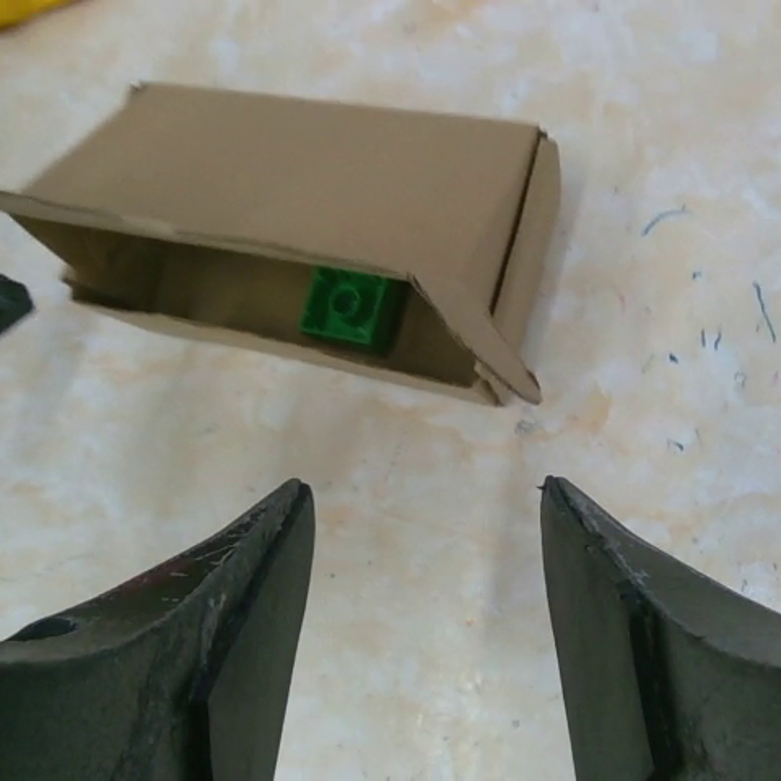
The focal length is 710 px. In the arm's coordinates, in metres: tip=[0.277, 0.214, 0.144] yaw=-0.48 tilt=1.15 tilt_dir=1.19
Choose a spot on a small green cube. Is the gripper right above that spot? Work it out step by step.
Small green cube: at (352, 309)
Spot straight below the gripper: (509, 538)
Error right in the image ≈ -0.055 m
Error up in the image ≈ 0.085 m
Image right, in the arm's axes = (cos(yaw), sin(yaw)) = (cos(-0.48), sin(-0.48)) = (0.887, -0.462)
Image up, in the arm's axes = (-sin(yaw), cos(yaw)) = (0.462, 0.887)
Move = error right × image right + error up × image up = -0.055 × (0.887, -0.462) + 0.085 × (0.462, 0.887) = (-0.010, 0.101) m
Goal = tip + move = (0.277, 0.214) + (-0.010, 0.101) = (0.267, 0.315) m
Distance to move = √((-0.010)² + 0.101²) = 0.101 m
Lined up (within 0.02 m)? 0.101 ≥ 0.02, so no
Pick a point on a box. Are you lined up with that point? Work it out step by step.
Box: at (228, 191)
Spot straight below the gripper: (509, 538)
Error right in the image ≈ -0.081 m
Error up in the image ≈ 0.109 m
Image right, in the arm's axes = (cos(yaw), sin(yaw)) = (cos(-0.48), sin(-0.48)) = (0.887, -0.462)
Image up, in the arm's axes = (-sin(yaw), cos(yaw)) = (0.462, 0.887)
Move = error right × image right + error up × image up = -0.081 × (0.887, -0.462) + 0.109 × (0.462, 0.887) = (-0.021, 0.134) m
Goal = tip + move = (0.277, 0.214) + (-0.021, 0.134) = (0.256, 0.348) m
Distance to move = √((-0.021)² + 0.134²) = 0.136 m
Lined up (within 0.02 m)? 0.136 ≥ 0.02, so no
